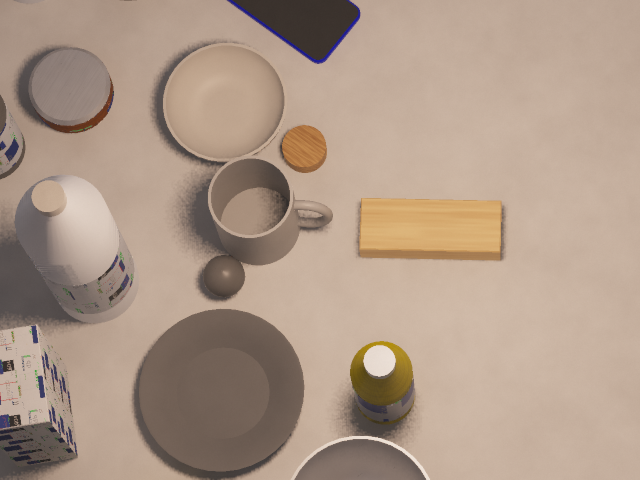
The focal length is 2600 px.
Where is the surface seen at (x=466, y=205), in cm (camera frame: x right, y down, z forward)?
(14.7, -3.5, 261.3)

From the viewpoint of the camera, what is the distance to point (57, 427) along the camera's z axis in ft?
8.132

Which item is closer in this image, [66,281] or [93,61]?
[66,281]

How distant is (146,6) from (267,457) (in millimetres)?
498

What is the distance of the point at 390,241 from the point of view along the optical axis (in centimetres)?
260.8

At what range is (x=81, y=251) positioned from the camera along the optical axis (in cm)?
240.8

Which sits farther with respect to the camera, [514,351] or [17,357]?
[514,351]

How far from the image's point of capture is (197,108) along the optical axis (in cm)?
268.9

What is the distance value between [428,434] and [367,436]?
0.086 meters

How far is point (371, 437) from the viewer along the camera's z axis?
8.296ft

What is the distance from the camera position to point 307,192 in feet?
8.734

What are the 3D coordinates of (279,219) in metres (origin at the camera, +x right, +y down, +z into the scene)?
(-0.041, -0.021, 2.652)

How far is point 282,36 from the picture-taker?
106.30 inches

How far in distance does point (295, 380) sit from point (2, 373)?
0.313m

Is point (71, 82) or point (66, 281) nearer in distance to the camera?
point (66, 281)

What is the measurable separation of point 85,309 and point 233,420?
7.28 inches

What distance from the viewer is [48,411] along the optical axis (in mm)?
2432
